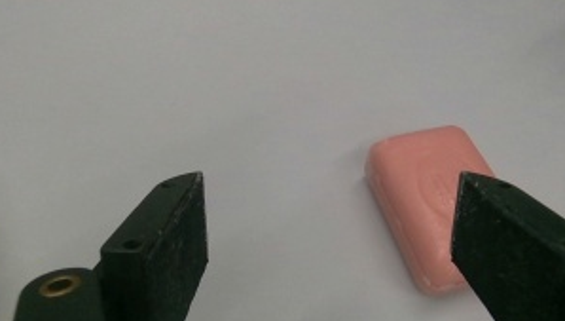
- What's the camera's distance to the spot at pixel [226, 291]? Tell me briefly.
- Somewhere near 0.184 m.
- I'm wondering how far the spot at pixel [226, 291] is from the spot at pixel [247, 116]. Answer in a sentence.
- I get 0.107 m.
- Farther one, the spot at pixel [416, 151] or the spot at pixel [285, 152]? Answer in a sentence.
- The spot at pixel [285, 152] is farther.
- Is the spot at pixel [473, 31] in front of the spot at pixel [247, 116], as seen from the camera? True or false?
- false
